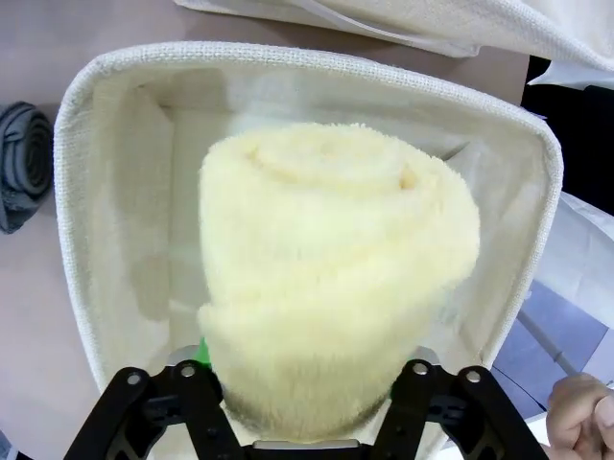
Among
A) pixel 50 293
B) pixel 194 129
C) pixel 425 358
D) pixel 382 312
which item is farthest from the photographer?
pixel 50 293

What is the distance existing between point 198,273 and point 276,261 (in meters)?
0.185

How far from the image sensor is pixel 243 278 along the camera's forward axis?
89 millimetres

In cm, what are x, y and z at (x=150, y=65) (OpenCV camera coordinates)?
(-5.2, -5.7, 9.8)

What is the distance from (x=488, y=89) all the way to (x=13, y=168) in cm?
33.0

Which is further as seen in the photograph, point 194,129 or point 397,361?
point 194,129

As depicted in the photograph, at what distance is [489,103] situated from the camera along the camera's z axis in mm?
116

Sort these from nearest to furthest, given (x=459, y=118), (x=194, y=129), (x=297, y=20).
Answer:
(x=459, y=118) → (x=297, y=20) → (x=194, y=129)

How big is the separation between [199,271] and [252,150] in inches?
6.97

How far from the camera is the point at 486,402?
8.8 centimetres

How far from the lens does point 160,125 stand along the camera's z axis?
185 millimetres

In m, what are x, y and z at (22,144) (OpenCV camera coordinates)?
(-0.162, -0.053, 0.145)

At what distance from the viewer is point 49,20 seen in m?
0.157

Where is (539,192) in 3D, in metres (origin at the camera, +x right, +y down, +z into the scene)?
(0.119, -0.023, 0.150)

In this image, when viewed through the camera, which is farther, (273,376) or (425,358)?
(425,358)

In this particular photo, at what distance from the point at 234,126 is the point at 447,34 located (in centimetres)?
13.8

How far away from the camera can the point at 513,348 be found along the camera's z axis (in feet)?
4.753

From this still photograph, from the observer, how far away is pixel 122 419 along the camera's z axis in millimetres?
80

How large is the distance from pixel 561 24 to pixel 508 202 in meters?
0.109

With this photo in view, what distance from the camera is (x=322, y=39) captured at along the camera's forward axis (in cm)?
20.1

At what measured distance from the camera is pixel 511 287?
0.175 m

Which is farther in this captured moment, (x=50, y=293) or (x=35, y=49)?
(x=50, y=293)
